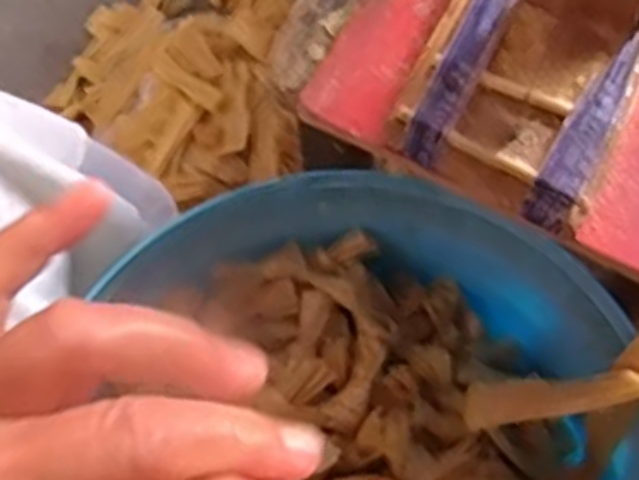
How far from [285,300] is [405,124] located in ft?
0.585

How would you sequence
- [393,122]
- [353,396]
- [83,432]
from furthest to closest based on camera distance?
[353,396]
[393,122]
[83,432]

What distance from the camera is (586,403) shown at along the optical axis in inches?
17.41

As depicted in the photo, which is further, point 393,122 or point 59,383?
point 393,122

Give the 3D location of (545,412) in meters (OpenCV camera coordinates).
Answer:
(0.108, 0.082, 0.455)

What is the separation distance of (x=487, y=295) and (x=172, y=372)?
1.236 feet

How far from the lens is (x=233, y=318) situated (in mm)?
526

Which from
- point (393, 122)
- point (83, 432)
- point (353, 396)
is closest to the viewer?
point (83, 432)

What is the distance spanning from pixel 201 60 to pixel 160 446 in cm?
67.2

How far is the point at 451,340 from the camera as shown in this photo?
0.559 meters

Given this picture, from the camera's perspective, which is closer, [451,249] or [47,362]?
[47,362]

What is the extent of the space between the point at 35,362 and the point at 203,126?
58.7cm

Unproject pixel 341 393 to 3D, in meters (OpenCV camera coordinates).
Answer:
(0.012, 0.081, 0.516)

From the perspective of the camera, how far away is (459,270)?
57.0 cm

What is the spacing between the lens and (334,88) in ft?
1.319

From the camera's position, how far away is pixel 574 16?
0.385 meters

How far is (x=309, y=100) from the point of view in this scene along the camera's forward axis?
1.319 feet

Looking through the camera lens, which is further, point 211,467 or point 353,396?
point 353,396

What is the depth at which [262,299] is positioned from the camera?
1.722 feet

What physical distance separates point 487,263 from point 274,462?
349 mm

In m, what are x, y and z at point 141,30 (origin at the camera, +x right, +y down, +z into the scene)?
(-0.167, -0.198, 0.900)

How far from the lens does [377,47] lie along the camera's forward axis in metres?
0.408

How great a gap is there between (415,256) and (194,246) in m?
0.139
